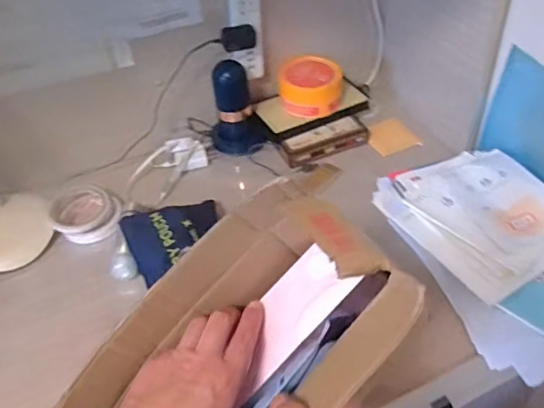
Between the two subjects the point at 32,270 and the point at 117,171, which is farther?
the point at 117,171

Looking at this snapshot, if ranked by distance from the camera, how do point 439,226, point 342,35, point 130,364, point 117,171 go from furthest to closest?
point 342,35 → point 117,171 → point 439,226 → point 130,364

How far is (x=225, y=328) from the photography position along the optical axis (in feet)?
1.369

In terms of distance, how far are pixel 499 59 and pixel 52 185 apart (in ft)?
2.394

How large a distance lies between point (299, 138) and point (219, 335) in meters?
0.532

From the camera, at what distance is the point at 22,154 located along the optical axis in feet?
2.706

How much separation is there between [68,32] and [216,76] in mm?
225

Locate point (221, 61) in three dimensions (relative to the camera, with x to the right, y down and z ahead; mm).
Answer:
(-83, -236, 837)

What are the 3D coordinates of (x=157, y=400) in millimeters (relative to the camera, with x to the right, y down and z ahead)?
(-78, 135, 368)

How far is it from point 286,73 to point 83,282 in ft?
1.540

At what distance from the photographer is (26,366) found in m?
0.683

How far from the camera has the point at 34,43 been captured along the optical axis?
0.759 m

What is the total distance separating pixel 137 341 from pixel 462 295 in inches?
17.08

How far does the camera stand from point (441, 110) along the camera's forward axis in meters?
0.887

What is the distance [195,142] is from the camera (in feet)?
2.968

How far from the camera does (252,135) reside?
91.9 cm

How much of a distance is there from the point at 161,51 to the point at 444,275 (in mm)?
547

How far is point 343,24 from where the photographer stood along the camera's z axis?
0.968 meters

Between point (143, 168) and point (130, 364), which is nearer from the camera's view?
point (130, 364)

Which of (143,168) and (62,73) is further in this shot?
(143,168)

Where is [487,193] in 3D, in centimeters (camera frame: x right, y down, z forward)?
(31.3, -1.5, 71.9)

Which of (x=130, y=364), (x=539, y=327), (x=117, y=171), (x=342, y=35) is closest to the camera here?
(x=130, y=364)

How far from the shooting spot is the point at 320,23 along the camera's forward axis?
0.959 m
